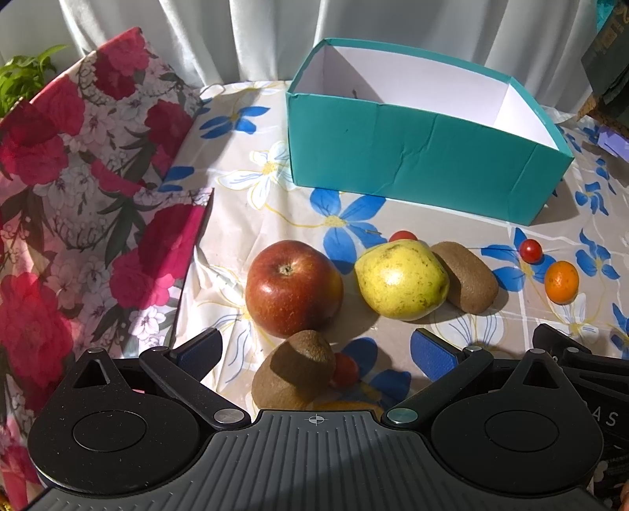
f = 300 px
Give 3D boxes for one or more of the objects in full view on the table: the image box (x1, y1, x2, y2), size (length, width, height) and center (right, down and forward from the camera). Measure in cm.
red apple: [245, 240, 344, 338], [6.1, 5.9, 5.4], [-1.5, 3.2, 20.8] cm
yellow green pear: [355, 239, 449, 321], [6.1, 5.0, 5.7], [6.0, 2.4, 21.1] cm

